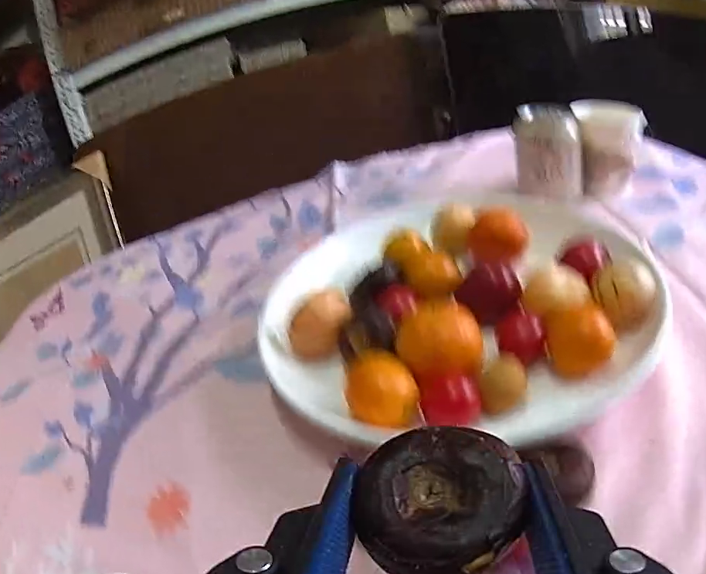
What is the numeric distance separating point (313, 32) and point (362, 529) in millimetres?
1300

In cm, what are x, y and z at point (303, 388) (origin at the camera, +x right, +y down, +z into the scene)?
(-2.7, 5.4, 25.4)

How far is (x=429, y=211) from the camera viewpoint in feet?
1.295

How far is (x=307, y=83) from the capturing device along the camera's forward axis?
107.9cm

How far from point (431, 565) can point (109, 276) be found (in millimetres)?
544

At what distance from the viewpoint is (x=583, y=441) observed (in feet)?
0.680

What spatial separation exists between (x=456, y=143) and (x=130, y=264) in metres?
0.446

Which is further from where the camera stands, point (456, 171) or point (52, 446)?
point (456, 171)

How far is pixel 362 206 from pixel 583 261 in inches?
10.81

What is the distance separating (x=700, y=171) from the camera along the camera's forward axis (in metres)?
0.414

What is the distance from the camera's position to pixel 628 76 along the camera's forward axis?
1055mm

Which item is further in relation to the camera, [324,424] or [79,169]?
[79,169]

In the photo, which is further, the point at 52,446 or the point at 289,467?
the point at 52,446

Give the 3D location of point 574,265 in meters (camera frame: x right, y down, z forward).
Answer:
(0.138, -0.016, 0.276)

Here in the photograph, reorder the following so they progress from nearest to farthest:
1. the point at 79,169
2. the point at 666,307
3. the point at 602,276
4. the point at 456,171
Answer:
1. the point at 666,307
2. the point at 602,276
3. the point at 456,171
4. the point at 79,169

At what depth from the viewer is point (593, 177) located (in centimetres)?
42.1

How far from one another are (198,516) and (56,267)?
3.572ft

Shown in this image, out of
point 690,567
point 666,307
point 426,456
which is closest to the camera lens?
point 426,456

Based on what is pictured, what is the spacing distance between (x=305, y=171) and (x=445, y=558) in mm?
1134

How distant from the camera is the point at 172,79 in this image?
1.061m

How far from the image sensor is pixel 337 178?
58.2 cm

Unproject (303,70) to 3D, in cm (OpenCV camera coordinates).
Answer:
(-13.6, -52.2, 106.4)

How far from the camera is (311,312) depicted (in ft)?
0.932
